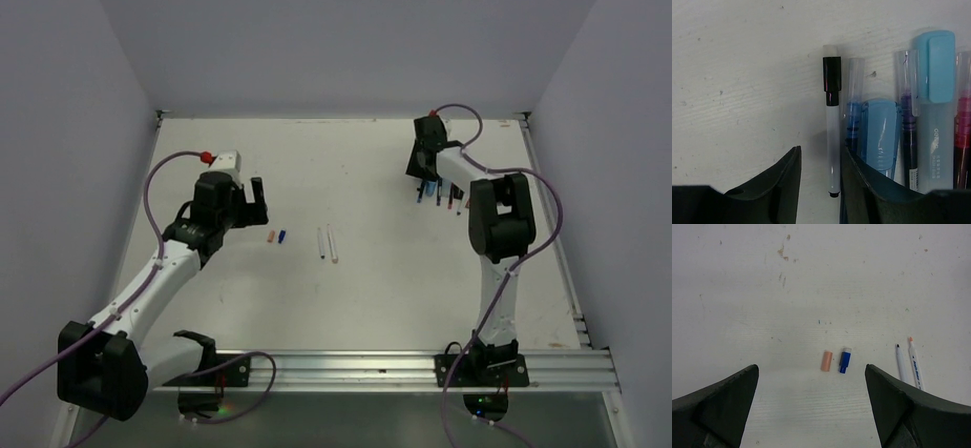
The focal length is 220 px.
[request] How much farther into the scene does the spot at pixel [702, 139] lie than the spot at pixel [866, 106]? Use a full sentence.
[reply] From the viewpoint, the spot at pixel [702, 139] is farther than the spot at pixel [866, 106] by approximately 1.0 inches.
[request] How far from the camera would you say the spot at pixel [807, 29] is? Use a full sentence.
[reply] The picture puts the spot at pixel [807, 29] at a depth of 5.9 inches.
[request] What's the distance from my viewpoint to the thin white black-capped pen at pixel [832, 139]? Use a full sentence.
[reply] From the lens, the thin white black-capped pen at pixel [832, 139] is about 6.1 inches away.
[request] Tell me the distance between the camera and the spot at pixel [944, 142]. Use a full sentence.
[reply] The depth at the spot at pixel [944, 142] is 5.7 inches.
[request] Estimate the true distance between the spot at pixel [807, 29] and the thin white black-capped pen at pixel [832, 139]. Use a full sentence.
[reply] The distance separating the spot at pixel [807, 29] and the thin white black-capped pen at pixel [832, 139] is roughly 3.1 inches.
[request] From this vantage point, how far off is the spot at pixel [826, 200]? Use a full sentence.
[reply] Along the camera's viewing axis, the spot at pixel [826, 200] is 6.7 inches out.
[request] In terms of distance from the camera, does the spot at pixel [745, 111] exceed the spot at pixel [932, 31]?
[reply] yes
